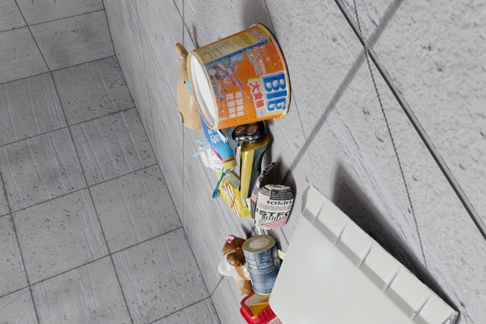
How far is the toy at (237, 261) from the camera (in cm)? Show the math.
Edge pixels: (232, 235), (242, 295)
Real span parallel to the image plane ≈ 15.7 cm
Span in the image = sqrt((242 - 232)^2 + (295 - 235)^2) = 61 px
Focal length ≈ 410 px
Depth = focal length * real span / span in the image = 410 * 15.7 / 61 = 105.5 cm
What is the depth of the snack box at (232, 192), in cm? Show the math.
Edge pixels: (226, 172), (241, 218)
Real span parallel to the image plane ≈ 12.4 cm
Span in the image = sqrt((241 - 226)^2 + (218 - 172)^2) = 48 px
Depth = focal length * real span / span in the image = 410 * 12.4 / 48 = 105.9 cm
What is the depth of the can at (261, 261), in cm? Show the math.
Edge pixels: (256, 235), (271, 293)
Real span parallel to the image plane ≈ 13.1 cm
Span in the image = sqrt((271 - 256)^2 + (293 - 235)^2) = 60 px
Depth = focal length * real span / span in the image = 410 * 13.1 / 60 = 89.5 cm
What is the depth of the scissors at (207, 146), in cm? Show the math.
Edge pixels: (193, 155), (221, 158)
Real span parallel to the image plane ≈ 6.9 cm
Span in the image = sqrt((221 - 193)^2 + (158 - 155)^2) = 28 px
Depth = focal length * real span / span in the image = 410 * 6.9 / 28 = 101.0 cm
